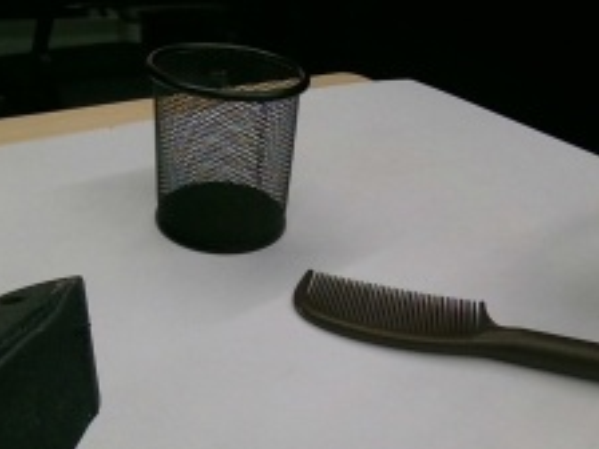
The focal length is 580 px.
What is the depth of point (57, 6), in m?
0.915
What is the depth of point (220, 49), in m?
0.351
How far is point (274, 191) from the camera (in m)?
0.342
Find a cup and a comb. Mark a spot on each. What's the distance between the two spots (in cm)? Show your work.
Cup: at (228, 180), depth ≈ 32.1 cm
Comb: at (383, 316), depth ≈ 31.6 cm
Gap in the image plane ≈ 11.4 cm
Depth gap = 32.1 - 31.6 = 0.5 cm
Distance = √(gap in the image plane² + depth gap²) = √(11.4² + 0.5²) = 11.4 cm
